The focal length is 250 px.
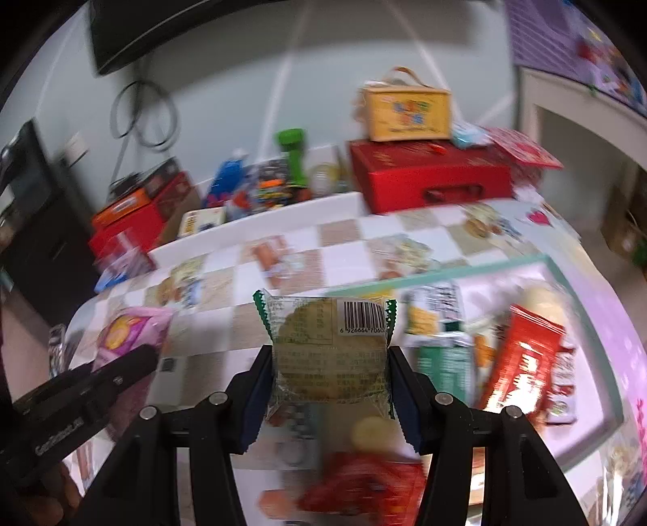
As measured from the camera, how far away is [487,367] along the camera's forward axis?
17.1 centimetres

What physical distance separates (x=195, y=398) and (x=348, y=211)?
0.340 metres

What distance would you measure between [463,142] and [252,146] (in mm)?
522

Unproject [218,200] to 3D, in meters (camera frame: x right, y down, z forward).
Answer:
(-0.264, -0.205, 0.540)

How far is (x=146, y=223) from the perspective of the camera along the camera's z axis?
1.507 ft

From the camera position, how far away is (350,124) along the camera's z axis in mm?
538

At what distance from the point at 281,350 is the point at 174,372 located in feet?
0.775

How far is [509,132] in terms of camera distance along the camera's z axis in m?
0.449

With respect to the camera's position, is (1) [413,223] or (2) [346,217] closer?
(1) [413,223]

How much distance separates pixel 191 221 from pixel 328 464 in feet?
1.697

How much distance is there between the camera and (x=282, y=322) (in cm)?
10.9

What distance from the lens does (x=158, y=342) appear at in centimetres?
13.5

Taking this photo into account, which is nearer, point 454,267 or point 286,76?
point 454,267

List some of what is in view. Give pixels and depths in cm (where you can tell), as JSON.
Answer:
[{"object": "clear cake packet", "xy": [327, 348]}, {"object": "teal-rimmed tray", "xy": [443, 275], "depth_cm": 24.2}, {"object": "blurred red wrappers", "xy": [521, 364], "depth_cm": 14.4}]

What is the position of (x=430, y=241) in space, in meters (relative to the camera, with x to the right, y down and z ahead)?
(0.139, -0.060, 0.313)

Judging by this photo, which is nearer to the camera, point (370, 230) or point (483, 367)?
point (483, 367)

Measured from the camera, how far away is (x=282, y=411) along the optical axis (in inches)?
8.13

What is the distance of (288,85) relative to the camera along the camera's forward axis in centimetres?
45.1
